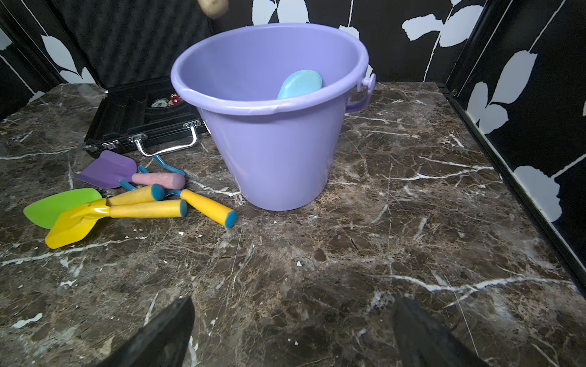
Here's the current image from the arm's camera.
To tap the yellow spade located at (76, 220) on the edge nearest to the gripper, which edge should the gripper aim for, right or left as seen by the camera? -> right
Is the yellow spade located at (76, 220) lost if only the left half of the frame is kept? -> no
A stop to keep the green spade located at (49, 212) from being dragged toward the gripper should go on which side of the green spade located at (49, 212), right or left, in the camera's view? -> right
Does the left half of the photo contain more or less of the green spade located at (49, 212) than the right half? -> more
